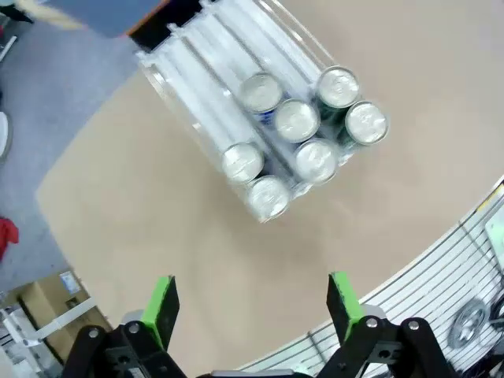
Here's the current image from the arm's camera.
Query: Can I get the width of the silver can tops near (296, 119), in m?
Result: Somewhere near 0.049 metres.
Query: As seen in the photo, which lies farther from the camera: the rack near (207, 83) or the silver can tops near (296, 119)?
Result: The rack is deeper.
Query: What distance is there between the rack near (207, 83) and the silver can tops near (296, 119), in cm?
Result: About 22.5 centimetres, straight-line.
